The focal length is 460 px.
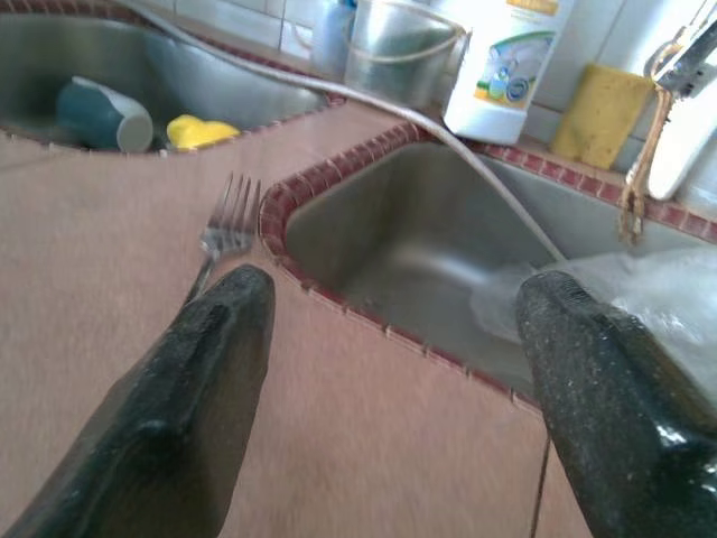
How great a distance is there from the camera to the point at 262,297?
9.3 centimetres

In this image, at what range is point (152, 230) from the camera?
0.219 m

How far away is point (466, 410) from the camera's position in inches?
6.58

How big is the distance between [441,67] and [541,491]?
405 millimetres

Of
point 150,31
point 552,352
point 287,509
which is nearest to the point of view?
point 552,352

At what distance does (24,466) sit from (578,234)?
18.28 inches

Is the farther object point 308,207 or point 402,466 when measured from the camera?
point 308,207

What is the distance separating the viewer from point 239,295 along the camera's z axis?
0.277 feet

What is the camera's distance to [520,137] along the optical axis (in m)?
0.497

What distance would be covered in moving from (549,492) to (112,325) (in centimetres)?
16.2

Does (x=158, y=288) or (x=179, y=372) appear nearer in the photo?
(x=179, y=372)

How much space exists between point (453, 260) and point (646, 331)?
0.447 metres

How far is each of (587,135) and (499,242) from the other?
0.460ft

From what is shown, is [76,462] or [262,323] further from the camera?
[262,323]

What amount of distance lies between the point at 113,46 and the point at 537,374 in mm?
697

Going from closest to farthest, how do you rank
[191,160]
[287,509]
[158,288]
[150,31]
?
1. [287,509]
2. [158,288]
3. [191,160]
4. [150,31]

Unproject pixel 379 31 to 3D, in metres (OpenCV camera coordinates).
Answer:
(0.020, -0.223, 0.432)

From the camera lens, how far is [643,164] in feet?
1.389

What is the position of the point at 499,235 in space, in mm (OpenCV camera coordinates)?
(150, -30, 481)

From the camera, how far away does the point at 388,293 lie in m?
0.482

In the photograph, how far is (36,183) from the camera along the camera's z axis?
231 millimetres

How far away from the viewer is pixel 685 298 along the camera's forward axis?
346mm

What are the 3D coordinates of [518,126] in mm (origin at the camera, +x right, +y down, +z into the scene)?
(159, -138, 449)
